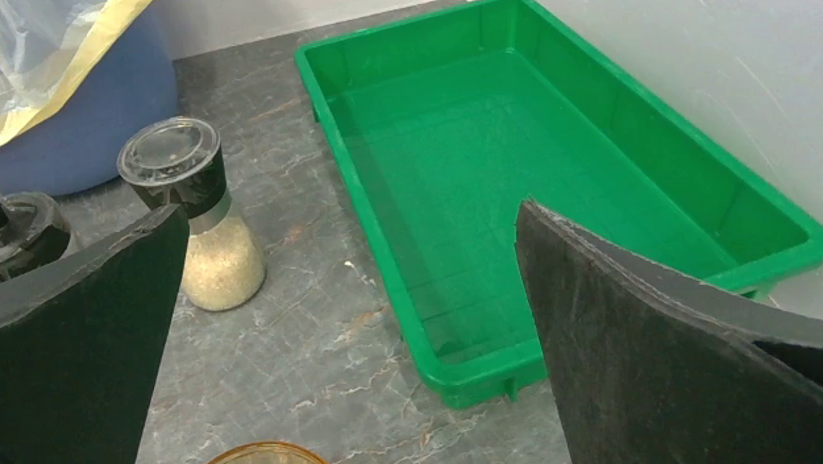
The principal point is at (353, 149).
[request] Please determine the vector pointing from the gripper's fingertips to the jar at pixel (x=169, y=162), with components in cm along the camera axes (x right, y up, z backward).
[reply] -10.7, 1.0, -18.3
